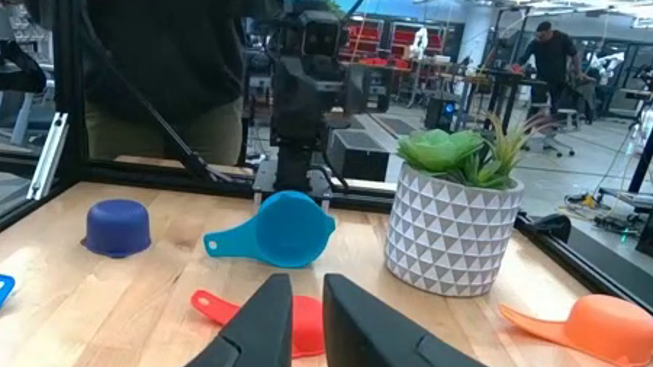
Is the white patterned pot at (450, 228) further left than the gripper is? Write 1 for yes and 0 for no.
0
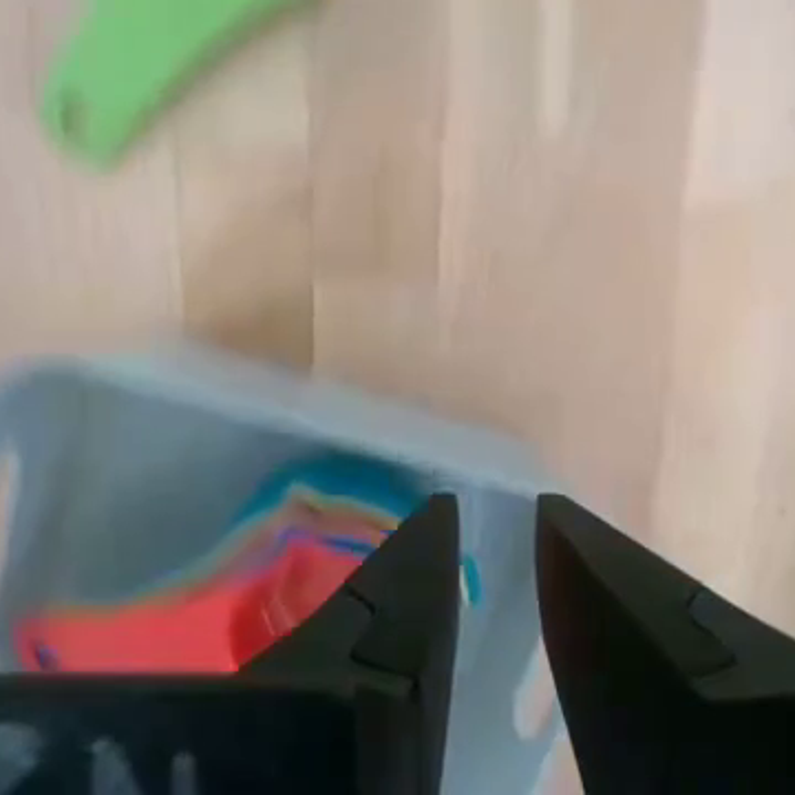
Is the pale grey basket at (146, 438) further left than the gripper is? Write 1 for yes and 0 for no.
1
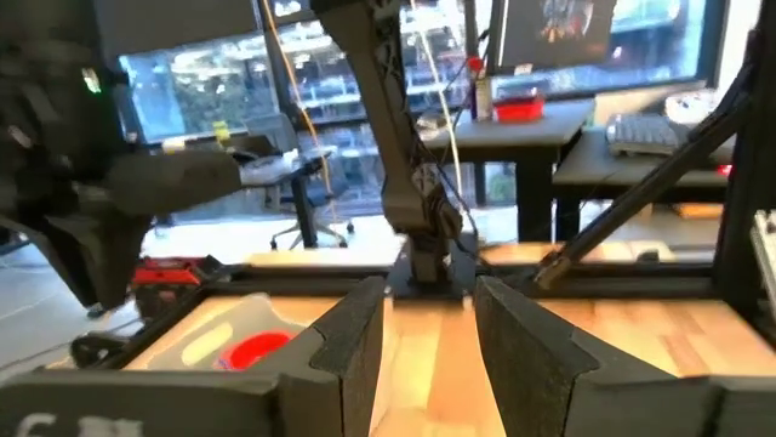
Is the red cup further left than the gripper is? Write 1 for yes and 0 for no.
1
